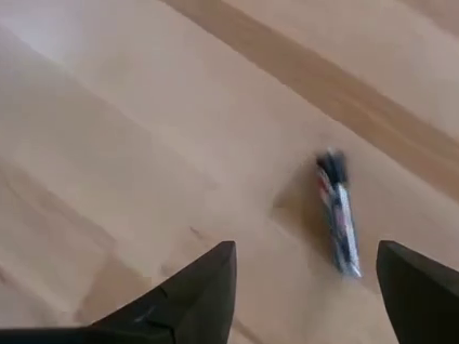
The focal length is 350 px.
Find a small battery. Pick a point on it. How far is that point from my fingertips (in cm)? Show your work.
Where the fingertips would meet: at (314, 254), depth ≈ 10.9 cm
Small battery: at (338, 221), depth ≈ 13.3 cm
Ahead = object depth - fingertip depth = 13.3 - 10.9 = 2.4 cm
Right of the fingertips ≈ 1.1 cm
Down from the fingertips ≈ -0.9 cm
Total distance = √(ahead² + right² + down²) = √(2.4² + 1.1² + (-0.9)²) = 2.8 cm
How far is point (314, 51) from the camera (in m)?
0.13
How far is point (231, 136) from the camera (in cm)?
13.8
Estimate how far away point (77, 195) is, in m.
0.15
